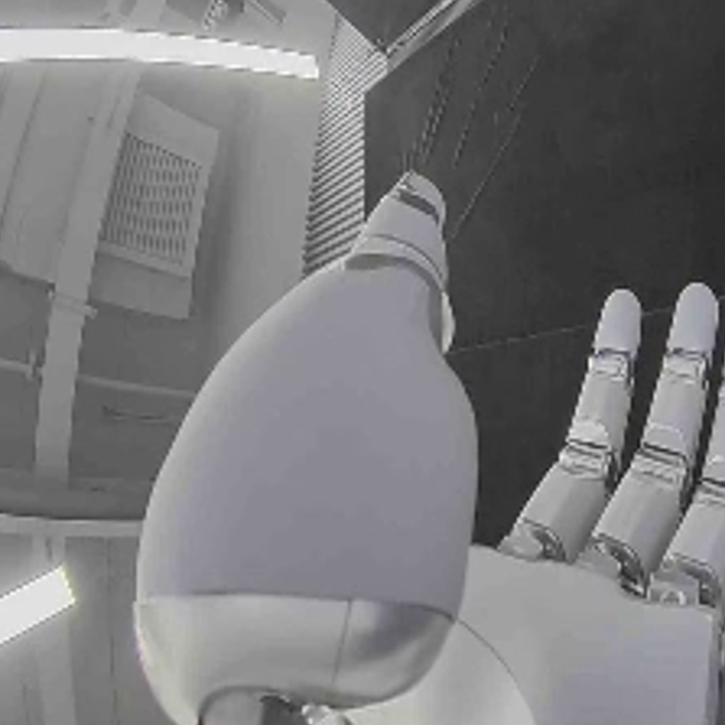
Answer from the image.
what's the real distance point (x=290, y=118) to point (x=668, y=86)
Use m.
about 1.907 m
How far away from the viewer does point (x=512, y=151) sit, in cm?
about 86.8 cm
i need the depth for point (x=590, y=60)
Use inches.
about 28.5 in
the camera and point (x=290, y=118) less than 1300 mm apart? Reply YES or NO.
NO
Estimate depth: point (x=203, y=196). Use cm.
about 199.3 cm
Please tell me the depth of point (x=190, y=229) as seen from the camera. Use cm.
about 195.5 cm
